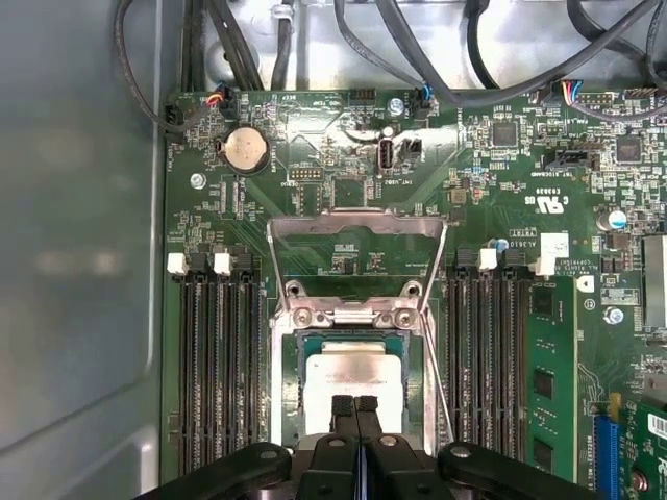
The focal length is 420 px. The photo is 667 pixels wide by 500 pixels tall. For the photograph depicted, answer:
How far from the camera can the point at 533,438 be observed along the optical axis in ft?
0.582

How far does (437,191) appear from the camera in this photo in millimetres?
195

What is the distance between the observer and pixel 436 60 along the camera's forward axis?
8.32 inches

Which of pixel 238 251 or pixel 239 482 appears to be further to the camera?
pixel 238 251

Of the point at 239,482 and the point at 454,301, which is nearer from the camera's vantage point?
the point at 239,482

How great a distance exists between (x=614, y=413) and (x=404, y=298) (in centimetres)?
10.5

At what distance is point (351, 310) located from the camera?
7.36 inches

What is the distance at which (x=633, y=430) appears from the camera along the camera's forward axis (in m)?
0.168

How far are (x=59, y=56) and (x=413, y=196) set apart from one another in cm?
14.5

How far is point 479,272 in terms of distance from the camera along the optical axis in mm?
185

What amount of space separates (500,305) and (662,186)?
95mm

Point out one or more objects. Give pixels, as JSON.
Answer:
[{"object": "cpu cover", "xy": [354, 221]}]

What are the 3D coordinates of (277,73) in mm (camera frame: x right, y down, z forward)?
(-27, -93, 212)

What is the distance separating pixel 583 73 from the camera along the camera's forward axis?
0.206 metres

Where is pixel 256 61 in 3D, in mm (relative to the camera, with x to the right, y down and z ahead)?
(-39, -102, 217)

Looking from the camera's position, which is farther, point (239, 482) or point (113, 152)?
point (113, 152)

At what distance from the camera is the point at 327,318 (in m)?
0.188

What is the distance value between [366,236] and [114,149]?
0.111 meters
